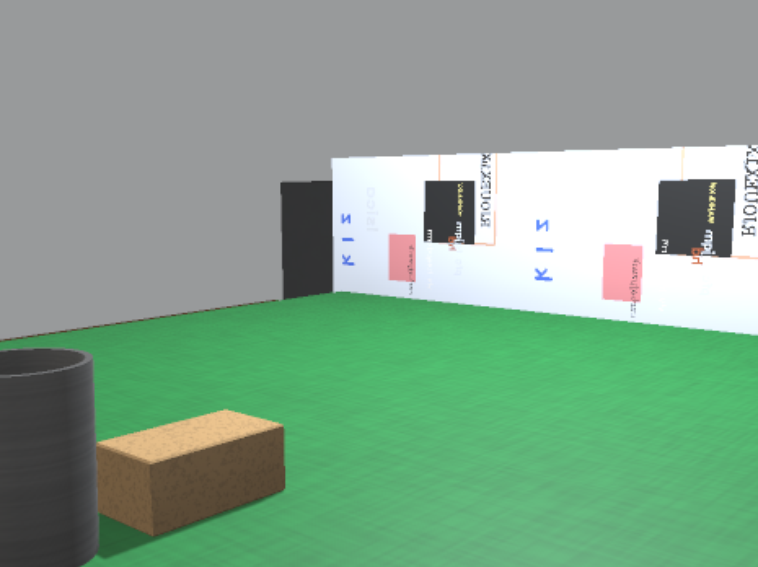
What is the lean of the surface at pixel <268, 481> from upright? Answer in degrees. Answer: 0°
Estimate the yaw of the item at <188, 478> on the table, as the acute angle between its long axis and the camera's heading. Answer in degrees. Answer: 40°
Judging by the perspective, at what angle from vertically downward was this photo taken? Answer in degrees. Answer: 83°
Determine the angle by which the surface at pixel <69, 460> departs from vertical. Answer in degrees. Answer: 2°
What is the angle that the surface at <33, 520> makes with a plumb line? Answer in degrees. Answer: 2°
